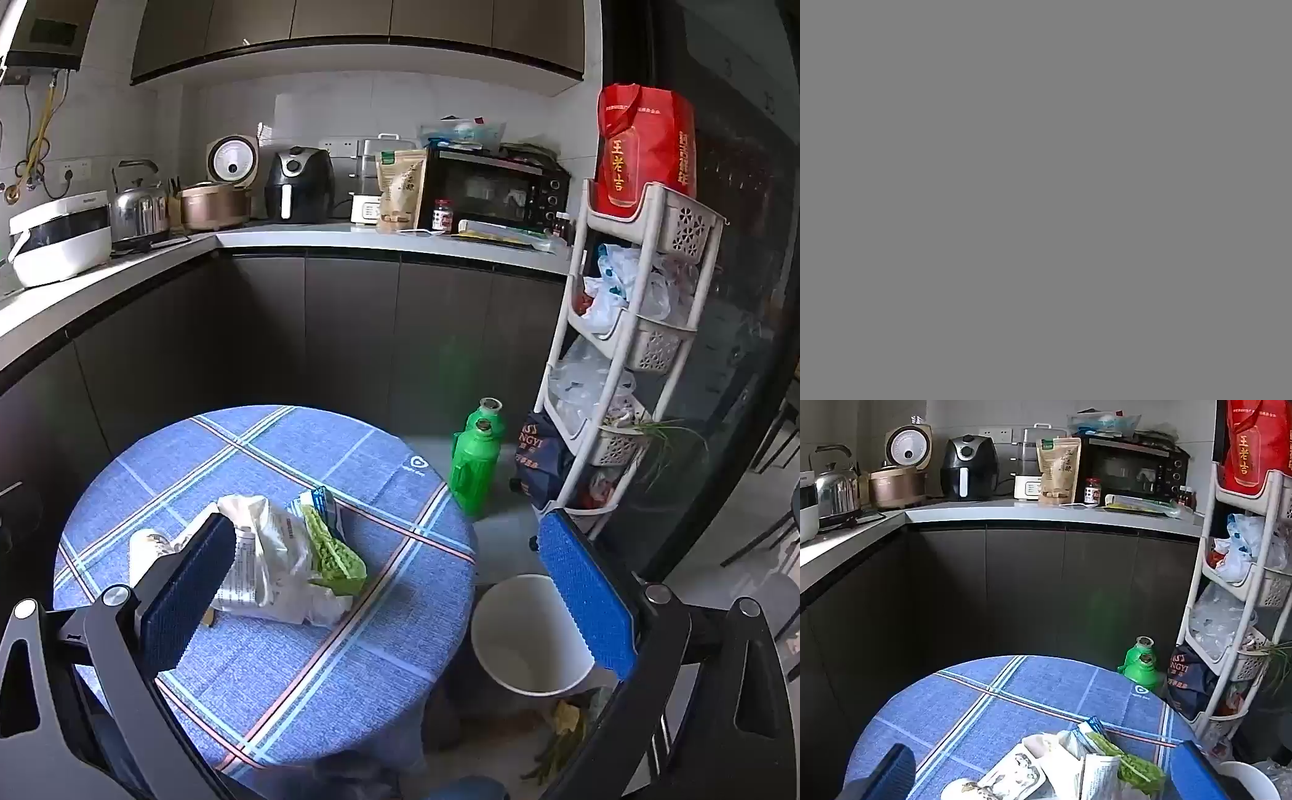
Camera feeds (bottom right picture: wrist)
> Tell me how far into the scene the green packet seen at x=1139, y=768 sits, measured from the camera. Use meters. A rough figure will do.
Its depth is about 0.35 m.
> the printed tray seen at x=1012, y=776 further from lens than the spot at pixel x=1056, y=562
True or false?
false
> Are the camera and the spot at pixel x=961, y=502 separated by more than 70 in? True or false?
false
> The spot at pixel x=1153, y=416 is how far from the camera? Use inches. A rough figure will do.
It's roughly 59 in from the lens.
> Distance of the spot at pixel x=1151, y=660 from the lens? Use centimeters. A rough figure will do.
Around 113 cm.
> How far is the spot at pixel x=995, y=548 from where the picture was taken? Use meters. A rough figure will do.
The spot at pixel x=995, y=548 sits about 1.20 m away.
